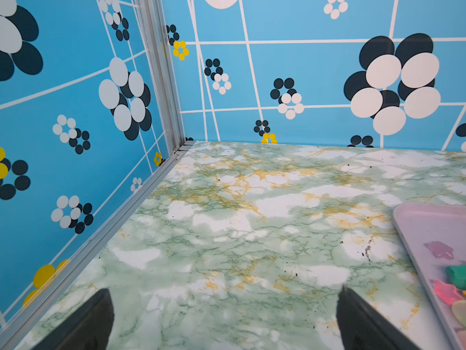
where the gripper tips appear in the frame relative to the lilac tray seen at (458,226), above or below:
below
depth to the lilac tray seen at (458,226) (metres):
0.273
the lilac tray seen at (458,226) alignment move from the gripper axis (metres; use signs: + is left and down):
(-0.284, 0.092)
